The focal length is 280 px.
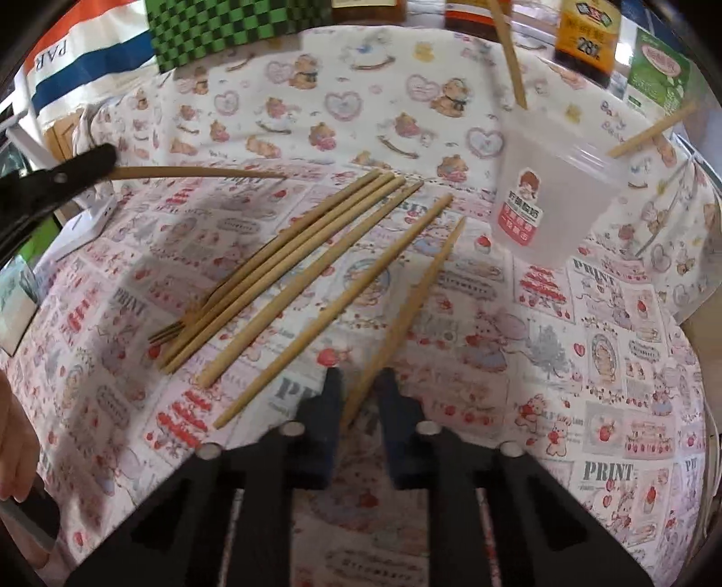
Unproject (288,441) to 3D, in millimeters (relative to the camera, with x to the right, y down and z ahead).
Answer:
(-21, 39, 71)

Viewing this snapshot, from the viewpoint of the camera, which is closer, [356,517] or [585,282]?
[356,517]

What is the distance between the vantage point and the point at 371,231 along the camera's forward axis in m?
0.193

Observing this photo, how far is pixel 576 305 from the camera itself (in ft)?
0.510

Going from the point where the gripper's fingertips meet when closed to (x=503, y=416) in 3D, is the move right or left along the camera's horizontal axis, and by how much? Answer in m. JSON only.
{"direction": "right", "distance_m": 0.072}

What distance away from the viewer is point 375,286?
0.164m

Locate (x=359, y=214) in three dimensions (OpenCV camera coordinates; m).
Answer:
(0.001, -0.069, 0.203)

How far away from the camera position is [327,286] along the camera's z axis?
165 mm

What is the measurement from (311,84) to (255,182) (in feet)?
0.364

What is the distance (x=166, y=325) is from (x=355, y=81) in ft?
0.791

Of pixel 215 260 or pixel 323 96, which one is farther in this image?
pixel 323 96

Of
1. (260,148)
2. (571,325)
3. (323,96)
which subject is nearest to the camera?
(571,325)

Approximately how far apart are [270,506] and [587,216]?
213mm

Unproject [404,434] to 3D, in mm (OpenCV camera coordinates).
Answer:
(14, 40, 79)

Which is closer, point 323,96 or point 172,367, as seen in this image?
point 172,367

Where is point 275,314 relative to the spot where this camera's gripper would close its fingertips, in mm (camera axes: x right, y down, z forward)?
(-49, -31, 24)

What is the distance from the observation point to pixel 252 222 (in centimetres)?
20.2

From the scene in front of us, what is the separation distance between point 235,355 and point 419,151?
0.226m

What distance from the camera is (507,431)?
113 mm

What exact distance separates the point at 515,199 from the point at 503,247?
4.1cm

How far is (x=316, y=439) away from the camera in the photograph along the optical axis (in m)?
0.075

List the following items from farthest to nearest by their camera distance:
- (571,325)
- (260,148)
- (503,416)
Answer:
(260,148), (571,325), (503,416)

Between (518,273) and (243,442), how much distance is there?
0.198m

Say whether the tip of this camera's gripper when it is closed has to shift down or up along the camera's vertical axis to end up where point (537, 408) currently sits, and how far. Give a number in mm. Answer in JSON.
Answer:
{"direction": "down", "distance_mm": 19}

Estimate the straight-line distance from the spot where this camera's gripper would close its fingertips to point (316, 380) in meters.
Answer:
0.022

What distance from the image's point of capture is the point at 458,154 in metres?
0.213

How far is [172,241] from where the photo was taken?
0.640 feet
